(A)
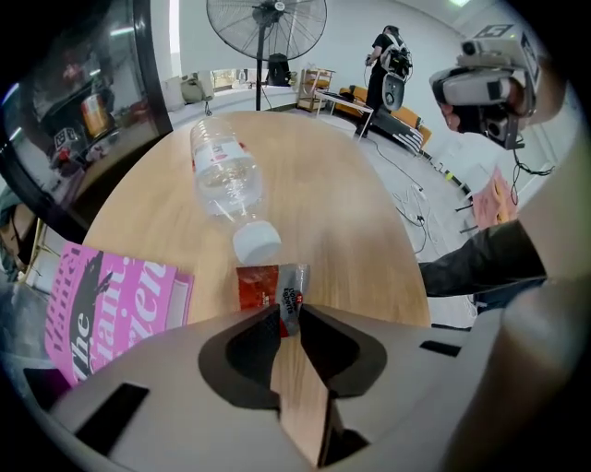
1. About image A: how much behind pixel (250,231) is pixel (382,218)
3.6 inches
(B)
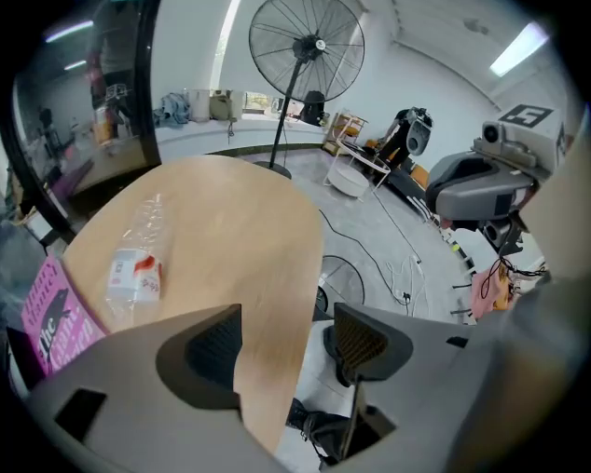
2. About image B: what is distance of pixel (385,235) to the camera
48.8 inches
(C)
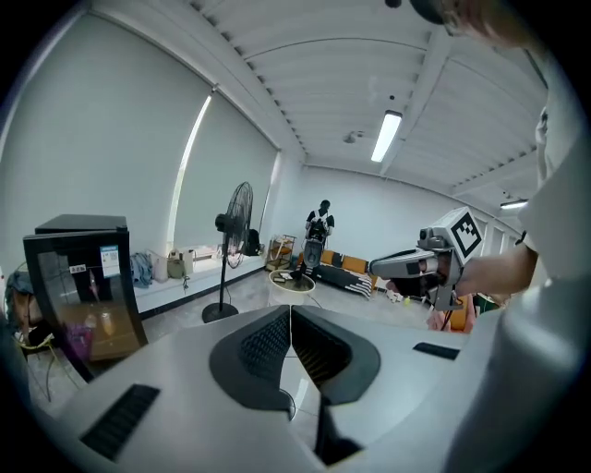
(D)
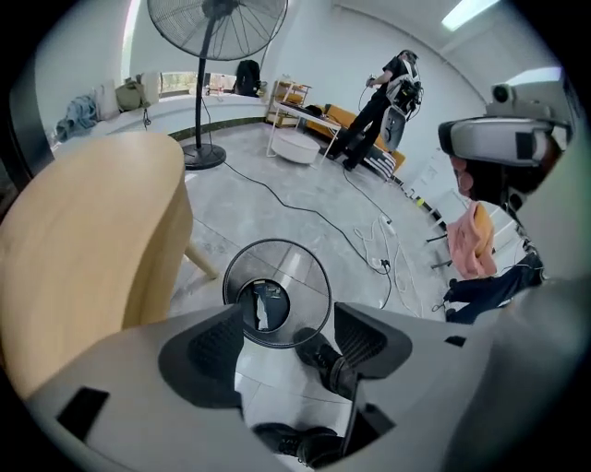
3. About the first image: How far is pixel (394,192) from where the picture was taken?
40.1 inches
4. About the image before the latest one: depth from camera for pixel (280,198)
106.2 inches
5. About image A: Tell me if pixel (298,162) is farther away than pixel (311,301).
yes
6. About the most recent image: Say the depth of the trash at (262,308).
17.8 inches
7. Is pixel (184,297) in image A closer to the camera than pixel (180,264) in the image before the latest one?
yes
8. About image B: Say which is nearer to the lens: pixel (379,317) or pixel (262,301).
pixel (379,317)
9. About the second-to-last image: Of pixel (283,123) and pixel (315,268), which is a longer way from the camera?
pixel (315,268)
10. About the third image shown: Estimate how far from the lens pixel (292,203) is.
130.1 inches
